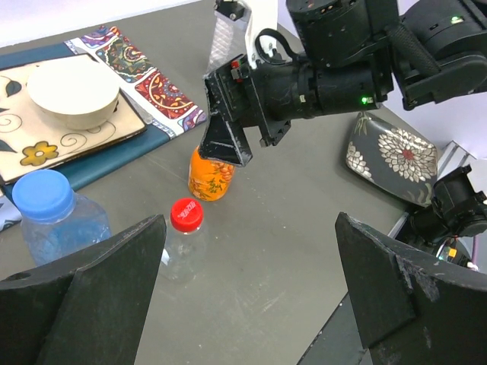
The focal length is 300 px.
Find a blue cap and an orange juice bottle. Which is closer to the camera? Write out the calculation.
Blue cap: pixel (42, 194), depth: about 18.7 cm
Orange juice bottle: pixel (210, 176), depth: about 40.9 cm
Depths: 18.7 < 40.9
Answer: blue cap
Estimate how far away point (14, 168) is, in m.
0.395
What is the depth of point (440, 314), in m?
0.066
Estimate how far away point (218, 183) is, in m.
0.424
